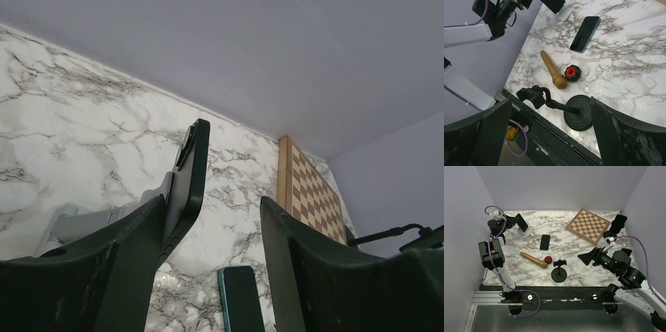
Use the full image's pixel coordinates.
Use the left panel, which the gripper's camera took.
**In image terms, is the grey stand at (76, 225) left of the end effector? Write 1 for yes and 0 for no.**
1

**Along the approach vector, what's the offset from the TCP to the grey stand at (76, 225) (m)? Number only.**
0.021

